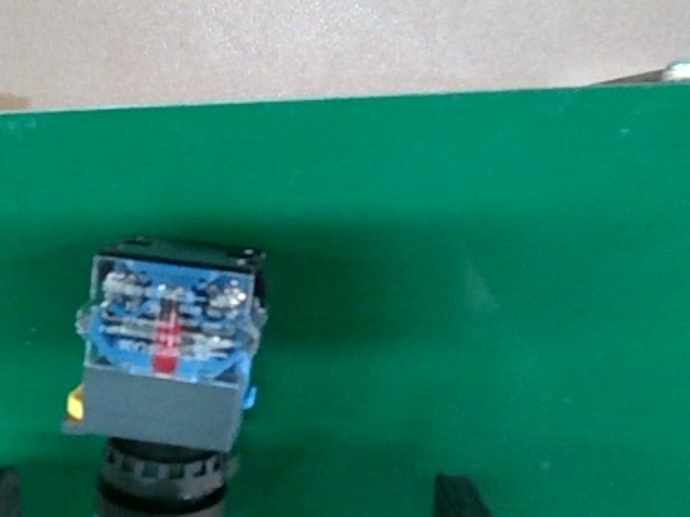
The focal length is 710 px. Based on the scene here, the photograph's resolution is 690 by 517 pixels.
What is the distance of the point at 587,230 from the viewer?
16.6 centimetres

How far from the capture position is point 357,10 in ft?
0.730

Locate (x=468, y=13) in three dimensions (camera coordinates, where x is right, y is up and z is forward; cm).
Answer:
(3.9, 7.7, 22.4)

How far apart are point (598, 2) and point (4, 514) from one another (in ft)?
0.708

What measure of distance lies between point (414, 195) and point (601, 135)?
0.143ft

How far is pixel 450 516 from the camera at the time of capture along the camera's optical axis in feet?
0.445

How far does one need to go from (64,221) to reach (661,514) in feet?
0.522

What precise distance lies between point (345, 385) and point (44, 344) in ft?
0.241

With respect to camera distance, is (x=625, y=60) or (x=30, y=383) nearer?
(x=30, y=383)

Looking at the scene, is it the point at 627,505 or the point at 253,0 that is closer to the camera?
the point at 627,505

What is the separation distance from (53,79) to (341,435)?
0.149 m

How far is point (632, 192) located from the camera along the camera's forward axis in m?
0.164

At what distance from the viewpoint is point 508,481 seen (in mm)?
175

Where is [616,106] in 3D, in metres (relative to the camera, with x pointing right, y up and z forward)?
(0.060, 0.034, 0.161)

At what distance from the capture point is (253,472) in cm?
17.3

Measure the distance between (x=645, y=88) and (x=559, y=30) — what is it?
0.073 meters

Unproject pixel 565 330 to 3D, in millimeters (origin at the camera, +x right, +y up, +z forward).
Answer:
(51, -17, 170)

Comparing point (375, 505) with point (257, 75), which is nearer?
point (375, 505)

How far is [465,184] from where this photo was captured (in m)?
0.163

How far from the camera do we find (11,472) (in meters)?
0.140

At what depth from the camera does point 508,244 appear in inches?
6.52
